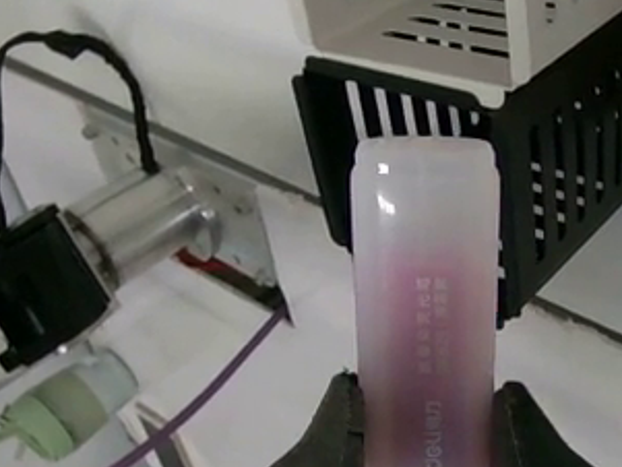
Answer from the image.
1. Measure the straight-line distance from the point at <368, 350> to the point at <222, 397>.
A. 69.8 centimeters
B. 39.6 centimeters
A
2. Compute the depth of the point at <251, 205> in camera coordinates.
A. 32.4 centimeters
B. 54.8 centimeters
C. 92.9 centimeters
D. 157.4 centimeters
B
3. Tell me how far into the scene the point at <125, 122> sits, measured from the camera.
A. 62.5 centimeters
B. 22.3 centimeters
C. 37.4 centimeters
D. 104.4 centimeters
A
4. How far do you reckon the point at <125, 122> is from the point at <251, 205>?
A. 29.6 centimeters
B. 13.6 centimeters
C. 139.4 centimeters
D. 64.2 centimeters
B
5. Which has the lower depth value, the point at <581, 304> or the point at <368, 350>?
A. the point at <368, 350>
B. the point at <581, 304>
A
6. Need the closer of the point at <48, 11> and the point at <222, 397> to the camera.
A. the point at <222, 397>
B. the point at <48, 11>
B
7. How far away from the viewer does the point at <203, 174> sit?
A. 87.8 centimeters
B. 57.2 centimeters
B
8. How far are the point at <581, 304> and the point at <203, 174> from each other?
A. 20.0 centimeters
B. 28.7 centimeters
B
